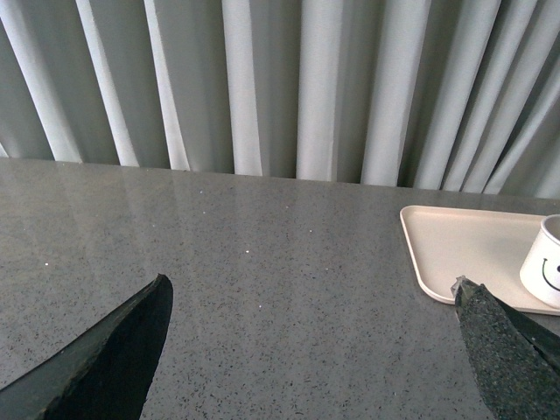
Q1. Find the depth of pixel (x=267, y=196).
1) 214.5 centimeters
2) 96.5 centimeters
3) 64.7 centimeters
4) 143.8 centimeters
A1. 3) 64.7 centimeters

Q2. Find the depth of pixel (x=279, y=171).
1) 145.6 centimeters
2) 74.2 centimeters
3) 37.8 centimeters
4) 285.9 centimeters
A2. 2) 74.2 centimeters

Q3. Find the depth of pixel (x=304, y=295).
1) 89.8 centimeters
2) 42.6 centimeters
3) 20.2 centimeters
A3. 2) 42.6 centimeters

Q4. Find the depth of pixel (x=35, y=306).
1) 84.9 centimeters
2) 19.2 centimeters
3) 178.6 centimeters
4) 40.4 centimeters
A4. 4) 40.4 centimeters

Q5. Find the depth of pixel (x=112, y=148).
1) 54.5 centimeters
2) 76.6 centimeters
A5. 2) 76.6 centimeters

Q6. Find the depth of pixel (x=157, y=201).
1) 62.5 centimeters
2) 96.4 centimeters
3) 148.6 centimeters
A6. 1) 62.5 centimeters

